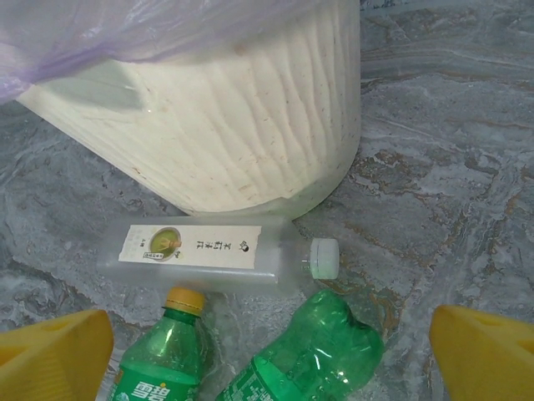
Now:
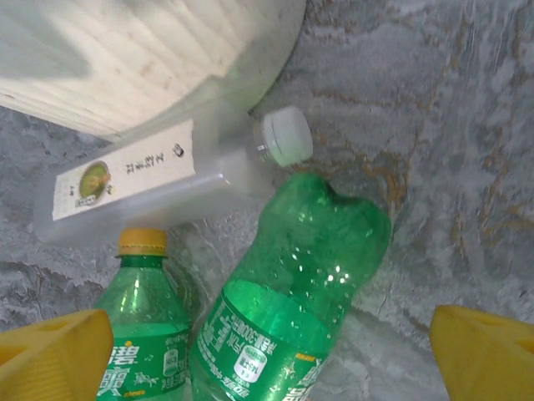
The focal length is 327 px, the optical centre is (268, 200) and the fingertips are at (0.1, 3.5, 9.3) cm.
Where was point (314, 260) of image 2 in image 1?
[328, 363]
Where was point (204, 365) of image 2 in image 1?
out of view
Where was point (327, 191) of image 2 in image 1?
[348, 315]
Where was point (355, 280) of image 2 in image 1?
[351, 385]
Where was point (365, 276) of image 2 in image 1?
[360, 384]
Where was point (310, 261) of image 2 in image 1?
[326, 364]
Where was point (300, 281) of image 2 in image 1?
[316, 376]
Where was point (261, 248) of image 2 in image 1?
[289, 340]
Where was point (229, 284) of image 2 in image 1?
[259, 361]
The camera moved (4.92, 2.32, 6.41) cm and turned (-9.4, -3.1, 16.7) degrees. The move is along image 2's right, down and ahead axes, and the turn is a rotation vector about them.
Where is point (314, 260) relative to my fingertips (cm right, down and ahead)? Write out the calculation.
Match in image 1: (328, 363)
Lens distortion: small
Corrected for the turn = (328, 363) rotated by (9.4, 3.1, -16.7) degrees = (377, 278)
Parallax in x = 377 - 314 = 63 px
Pixels from centre = 377 - 268 = 109 px
Depth = (focal length * move right - pixels from centre * move ahead) / parallax = (327 * 4.92 - 109 * 6.41) / 63 = (1608.84 - 698.69) / 63 = 910.15 / 63 = 14.4 cm
Right of the camera = (x - centre x) * depth / focal length = (314 - 268) * 14.4 / 327 = 2.0 cm
Down from the camera = (y - centre y) * depth / focal length = (260 - 200) * 14.4 / 327 = 2.6 cm
From the fingertips = (right, down, depth) - fingertips = (2.0, 2.6, 14.4) - (0.1, 3.5, 9.3) = (1.9, -0.9, 5.1) cm
Is that point where the fingertips would close? no
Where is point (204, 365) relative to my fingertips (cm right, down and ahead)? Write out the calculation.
Match in image 1: out of view, so can't triangulate
Estimated depth: about 14.1 cm
Right of the camera = (x - centre x) * depth / focal length = (204 - 268) * 14.1 / 327 = -2.8 cm
Down from the camera = (y - centre y) * depth / focal length = (365 - 200) * 14.1 / 327 = 7.1 cm
From the fingertips = (right, down, depth) - fingertips = (-2.8, 7.1, 14.1) - (0.1, 3.5, 9.3) = (-2.9, 3.6, 4.8) cm
Is that point where the fingertips would close? no
